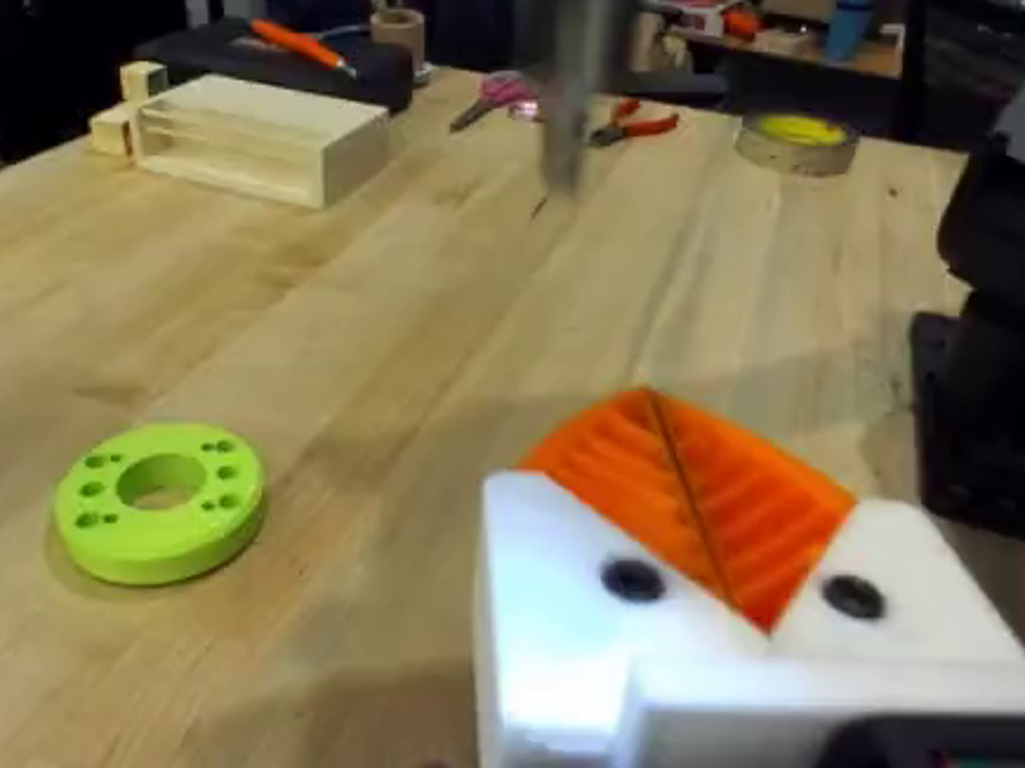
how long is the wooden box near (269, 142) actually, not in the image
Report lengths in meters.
0.21 metres
